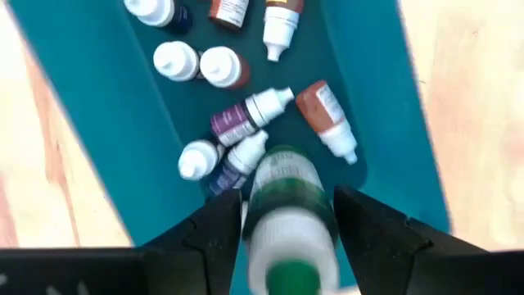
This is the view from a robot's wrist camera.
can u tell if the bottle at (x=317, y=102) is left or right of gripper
Right
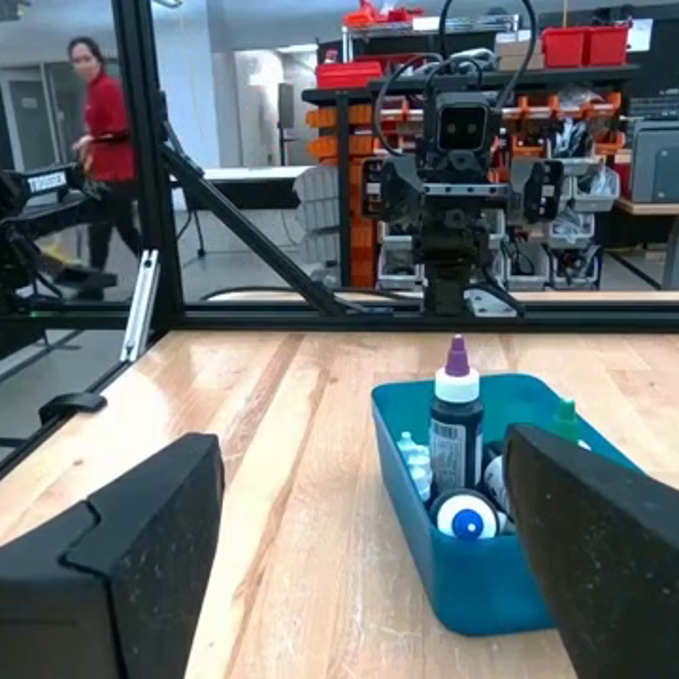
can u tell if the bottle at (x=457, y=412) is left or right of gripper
Right
